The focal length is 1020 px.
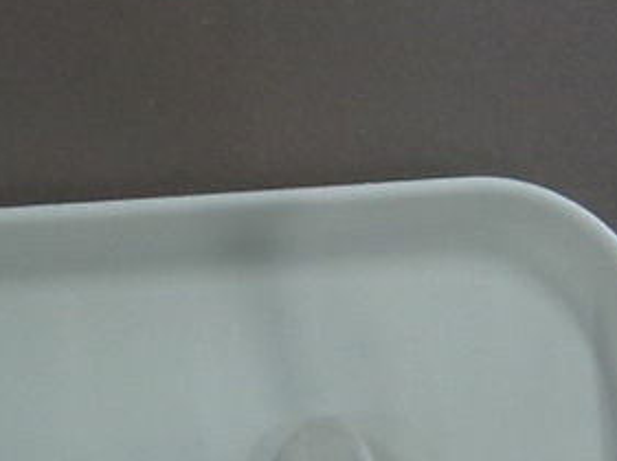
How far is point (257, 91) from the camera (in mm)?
200

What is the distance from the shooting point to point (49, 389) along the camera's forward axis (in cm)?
18.6

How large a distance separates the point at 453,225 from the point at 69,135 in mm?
75

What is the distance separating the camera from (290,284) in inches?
7.57

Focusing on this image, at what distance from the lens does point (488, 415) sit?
0.624 ft

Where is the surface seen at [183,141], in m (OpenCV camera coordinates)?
(-0.024, -0.017, 0.197)

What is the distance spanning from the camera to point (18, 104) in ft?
0.645

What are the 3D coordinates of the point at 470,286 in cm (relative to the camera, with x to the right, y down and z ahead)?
(3.1, 1.1, 19.4)

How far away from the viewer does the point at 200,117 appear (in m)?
0.198

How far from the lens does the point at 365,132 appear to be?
7.87 inches

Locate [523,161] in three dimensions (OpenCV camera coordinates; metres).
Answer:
(0.041, -0.013, 0.201)

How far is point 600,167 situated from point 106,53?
0.320 feet

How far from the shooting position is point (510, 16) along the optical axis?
0.206 m

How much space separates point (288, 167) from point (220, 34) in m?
0.029

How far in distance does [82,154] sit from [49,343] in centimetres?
3.7

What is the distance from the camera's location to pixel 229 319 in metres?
0.190

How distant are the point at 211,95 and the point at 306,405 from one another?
62 mm

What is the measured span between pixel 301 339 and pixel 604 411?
5.8 cm
